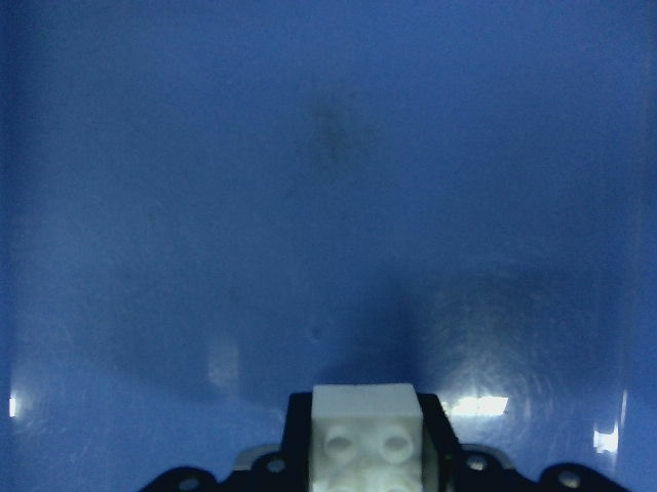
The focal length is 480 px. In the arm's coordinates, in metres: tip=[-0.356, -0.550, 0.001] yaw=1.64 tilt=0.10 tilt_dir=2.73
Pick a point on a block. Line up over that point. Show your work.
Block: pixel (365, 440)
Spot straight below the gripper: (368, 418)
Error right in the image ≈ -0.003 m
Error up in the image ≈ 0.003 m
Image right, in the arm's axes = (cos(yaw), sin(yaw)) = (cos(1.64), sin(1.64)) = (-0.069, 0.998)
Image up, in the arm's axes = (-sin(yaw), cos(yaw)) = (-0.998, -0.069)
Move = error right · image right + error up · image up = -0.003 · (-0.069, 0.998) + 0.003 · (-0.998, -0.069) = (-0.003, -0.003) m
New position = tip + move = (-0.356, -0.550) + (-0.003, -0.003) = (-0.359, -0.553) m
Distance to move = √((-0.003)² + (-0.003)²) = 0.004 m
Already lined up (within 0.02 m)? 0.004 < 0.02, so yes
